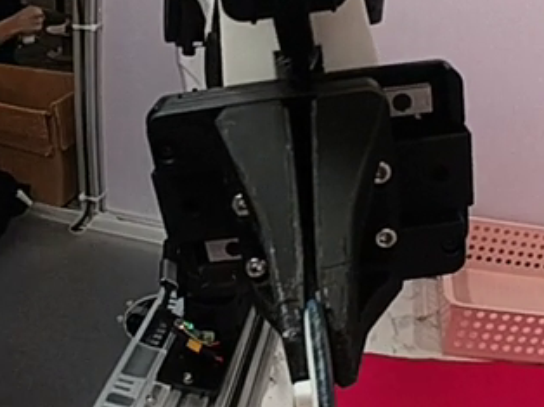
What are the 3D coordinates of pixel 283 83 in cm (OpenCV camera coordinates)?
(0.3, -3.6, 17.6)

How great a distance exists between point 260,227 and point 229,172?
24 mm

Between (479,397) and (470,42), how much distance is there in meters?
0.427

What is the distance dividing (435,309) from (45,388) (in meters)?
0.481

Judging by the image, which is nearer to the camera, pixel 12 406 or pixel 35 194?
pixel 12 406

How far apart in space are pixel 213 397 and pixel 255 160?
1.670ft

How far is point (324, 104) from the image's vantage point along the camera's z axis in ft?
0.511

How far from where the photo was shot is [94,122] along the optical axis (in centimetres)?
83.0

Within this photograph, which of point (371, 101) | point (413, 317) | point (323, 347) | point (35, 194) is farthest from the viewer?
point (35, 194)

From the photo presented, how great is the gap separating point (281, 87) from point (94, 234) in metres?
0.737

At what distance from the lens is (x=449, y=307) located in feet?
2.060

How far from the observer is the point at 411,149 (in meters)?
0.179

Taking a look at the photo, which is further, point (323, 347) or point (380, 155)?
point (380, 155)

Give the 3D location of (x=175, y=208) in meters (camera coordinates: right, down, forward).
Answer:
(-0.031, 0.002, 0.191)

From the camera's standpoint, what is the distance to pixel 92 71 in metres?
0.790

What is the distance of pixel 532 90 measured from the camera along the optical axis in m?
0.701

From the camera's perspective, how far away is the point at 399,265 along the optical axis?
0.598 ft

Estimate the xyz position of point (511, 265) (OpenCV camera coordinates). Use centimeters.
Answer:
(34.1, 9.4, 79.7)

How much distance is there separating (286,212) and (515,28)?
651mm

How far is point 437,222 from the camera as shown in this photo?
185mm

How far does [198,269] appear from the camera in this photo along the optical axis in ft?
0.690

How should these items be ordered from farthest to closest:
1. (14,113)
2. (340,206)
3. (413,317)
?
(14,113)
(413,317)
(340,206)

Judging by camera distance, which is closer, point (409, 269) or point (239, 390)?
point (409, 269)
